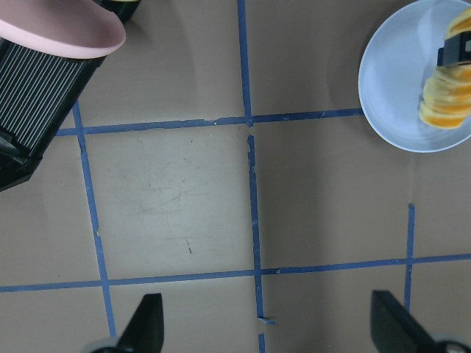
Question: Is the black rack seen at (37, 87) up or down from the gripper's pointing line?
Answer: Up

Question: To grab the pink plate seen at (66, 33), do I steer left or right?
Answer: Left

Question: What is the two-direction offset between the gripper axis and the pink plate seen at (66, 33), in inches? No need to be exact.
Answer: Left: 7 inches; up: 7 inches

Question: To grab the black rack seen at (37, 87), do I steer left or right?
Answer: Left

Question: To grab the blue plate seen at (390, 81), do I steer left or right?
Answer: Right

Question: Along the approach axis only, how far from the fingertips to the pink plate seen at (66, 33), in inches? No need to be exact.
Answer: 8 inches

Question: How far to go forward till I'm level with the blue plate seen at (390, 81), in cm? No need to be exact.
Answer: 34 centimeters

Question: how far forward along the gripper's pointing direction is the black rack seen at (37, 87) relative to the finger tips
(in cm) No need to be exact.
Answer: 31 centimeters

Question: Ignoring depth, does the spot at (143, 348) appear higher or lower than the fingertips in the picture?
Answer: Lower

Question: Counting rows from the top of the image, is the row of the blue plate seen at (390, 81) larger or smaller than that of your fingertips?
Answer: Smaller

